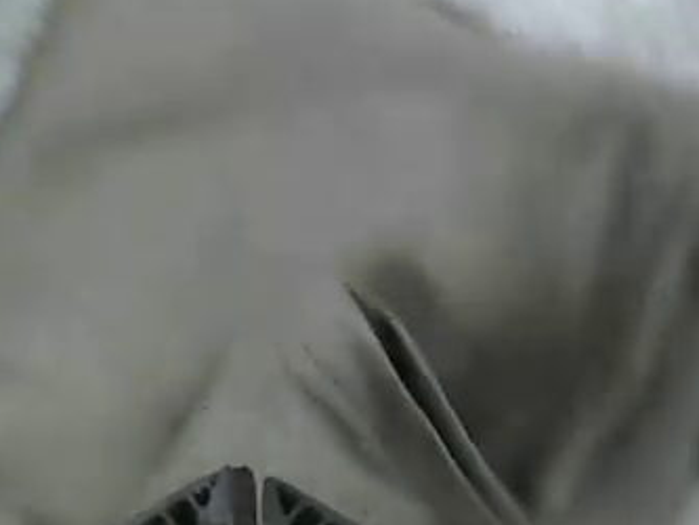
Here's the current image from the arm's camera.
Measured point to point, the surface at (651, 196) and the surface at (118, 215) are 12.2 cm apart.
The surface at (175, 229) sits 21.4 cm from the camera.
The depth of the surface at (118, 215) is 21.4 cm.
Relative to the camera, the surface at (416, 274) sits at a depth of 21.5 cm.
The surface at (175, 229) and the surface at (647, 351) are 11.1 cm apart.
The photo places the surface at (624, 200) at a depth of 22.2 cm.
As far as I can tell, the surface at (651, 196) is 22.2 cm from the camera.
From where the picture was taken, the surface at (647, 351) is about 21.6 cm away.
